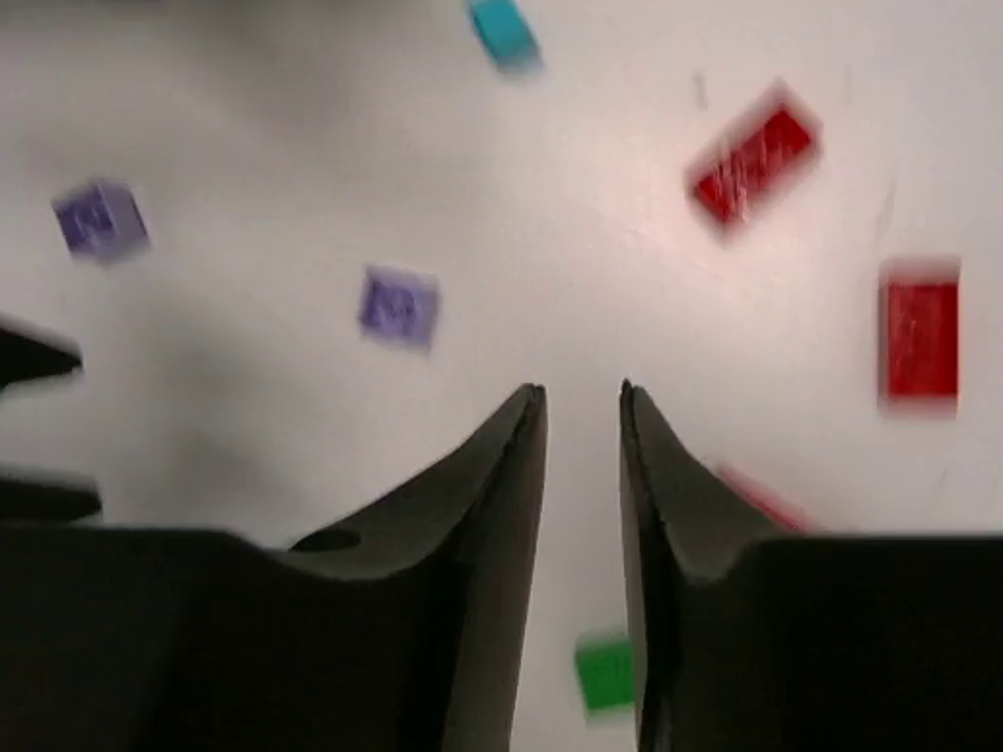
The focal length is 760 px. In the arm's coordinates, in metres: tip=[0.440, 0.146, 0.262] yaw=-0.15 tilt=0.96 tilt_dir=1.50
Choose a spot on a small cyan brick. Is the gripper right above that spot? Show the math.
Small cyan brick: pixel (502, 24)
Going straight down, the gripper lands at: (656, 382)
Error right in the picture ~ -0.075 m
Error up in the picture ~ 0.177 m
Picture right, in the arm's axes = (cos(yaw), sin(yaw)) = (cos(-0.15), sin(-0.15)) = (0.989, -0.149)
Picture up, in the arm's axes = (-sin(yaw), cos(yaw)) = (0.149, 0.989)
Move = error right * picture right + error up * picture up = -0.075 * (0.989, -0.149) + 0.177 * (0.149, 0.989) = (-0.048, 0.186) m
New position = tip + move = (0.440, 0.146) + (-0.048, 0.186) = (0.392, 0.332) m
Length of the move = sqrt((-0.048)**2 + 0.186**2) = 0.192 m
Lined up (within 0.02 m)? 0.192 >= 0.02, so no
